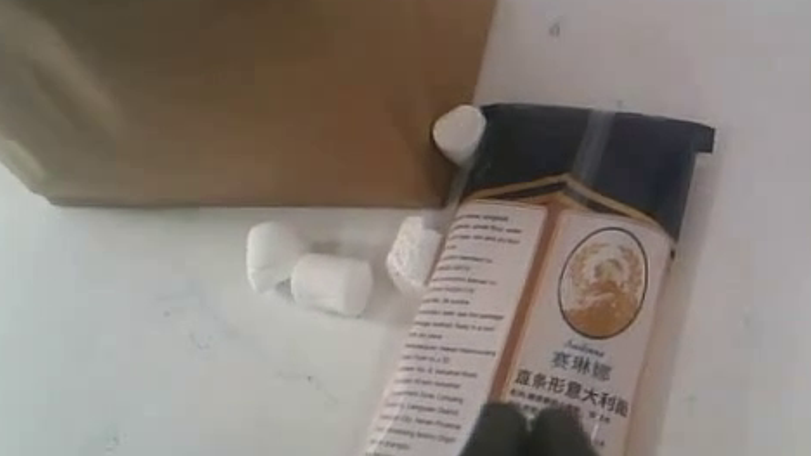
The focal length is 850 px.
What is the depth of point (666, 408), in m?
0.300
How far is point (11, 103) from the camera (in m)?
0.344
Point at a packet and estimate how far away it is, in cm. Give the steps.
Location: (534, 321)
Opposite edges: (408, 335), (629, 416)
Size in the image = sqrt((629 - 408)^2 + (416 - 335)^2) = 235 px
True size: about 8.8 cm
Depth = focal length * true size / size in the image = 850 * 8.8 / 235 = 31.8 cm
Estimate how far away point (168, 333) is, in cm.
37.1
